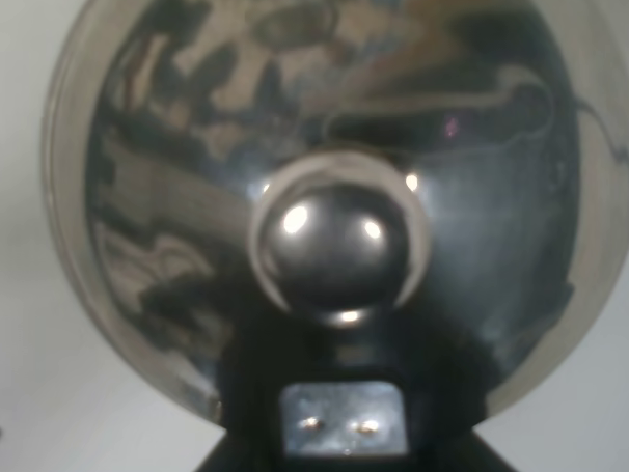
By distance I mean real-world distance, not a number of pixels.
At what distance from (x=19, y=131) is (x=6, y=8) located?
29 mm

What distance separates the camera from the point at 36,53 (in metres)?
0.154

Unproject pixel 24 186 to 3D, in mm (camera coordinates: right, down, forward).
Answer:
(-76, -13, 168)

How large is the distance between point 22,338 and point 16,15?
97mm

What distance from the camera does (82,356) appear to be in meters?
0.216

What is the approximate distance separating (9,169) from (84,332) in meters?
0.068

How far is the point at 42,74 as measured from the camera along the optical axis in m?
0.157

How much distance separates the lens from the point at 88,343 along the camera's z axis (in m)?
0.214

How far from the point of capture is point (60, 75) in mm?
158

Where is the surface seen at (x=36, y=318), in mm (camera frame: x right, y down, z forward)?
(-84, 25, 194)

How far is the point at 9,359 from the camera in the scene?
197 mm

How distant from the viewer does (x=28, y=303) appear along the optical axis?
0.189 m

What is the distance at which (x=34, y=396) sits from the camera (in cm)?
21.2

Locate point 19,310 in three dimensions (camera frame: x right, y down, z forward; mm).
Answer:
(-87, 22, 188)

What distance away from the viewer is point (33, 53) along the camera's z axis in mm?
154
